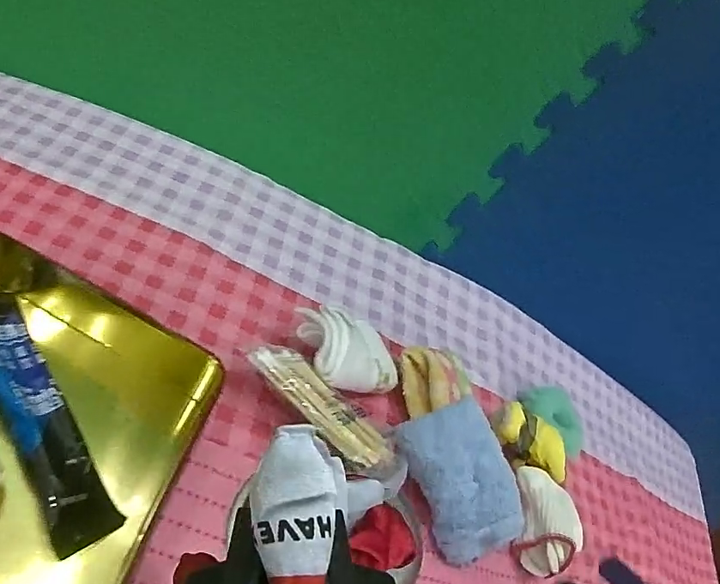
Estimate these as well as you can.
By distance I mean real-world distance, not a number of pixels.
* **Euclidean the spot at pixel (x=424, y=264)–the spot at pixel (x=20, y=435):** 42.5 centimeters
* **viewer distance to the spot at pixel (x=375, y=287):** 49.8 centimeters
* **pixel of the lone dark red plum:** not in frame
* **depth to the gold tray at (x=160, y=443):** 27.9 centimeters
